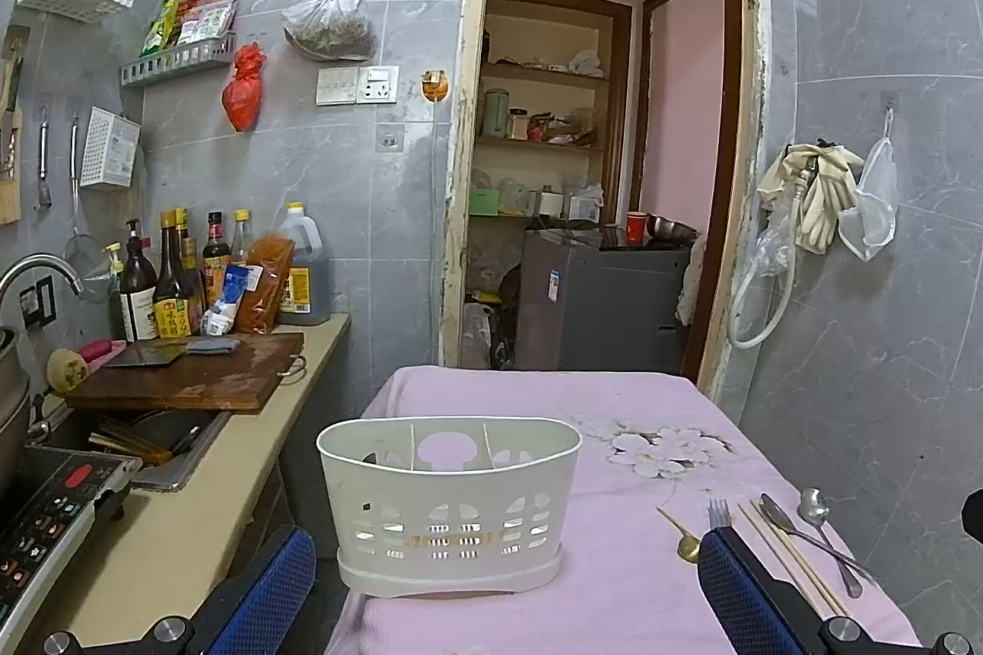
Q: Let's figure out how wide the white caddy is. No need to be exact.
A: 0.17 m
